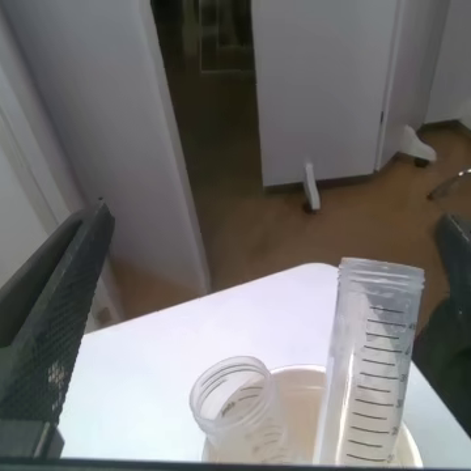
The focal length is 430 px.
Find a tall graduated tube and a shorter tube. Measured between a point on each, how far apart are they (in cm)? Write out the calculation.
Tall graduated tube: at (378, 373), depth ≈ 14.7 cm
Shorter tube: at (238, 408), depth ≈ 16.0 cm
Offset in the image plane ≈ 5.2 cm
Depth offset = 16.0 − 14.7 = 1.3 cm
Distance = √(offset in the image plane² + depth offset²) = √(5.2² + 1.3²) = 5.4 cm
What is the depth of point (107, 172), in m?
1.04
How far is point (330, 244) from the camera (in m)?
1.34
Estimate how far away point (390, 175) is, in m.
1.55
